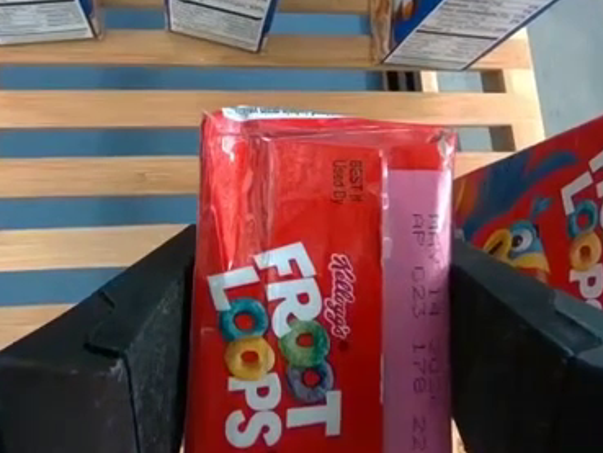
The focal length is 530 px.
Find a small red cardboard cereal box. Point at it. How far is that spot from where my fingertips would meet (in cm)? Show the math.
Where the fingertips would meet: pixel (320, 252), depth ≈ 10.9 cm
Small red cardboard cereal box: pixel (319, 372), depth ≈ 8.3 cm
Forward = object depth - fingertip depth = 8.3 - 10.9 = -2.6 cm
Right of the fingertips ≈ -0.3 cm
Down from the fingertips ≈ 1.5 cm
Distance = √(forward² + right² + down²) = √((-2.6)² + (-0.3)² + 1.5²) = 3.0 cm
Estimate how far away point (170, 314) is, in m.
0.076
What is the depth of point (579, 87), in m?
1.412
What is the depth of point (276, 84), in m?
0.241
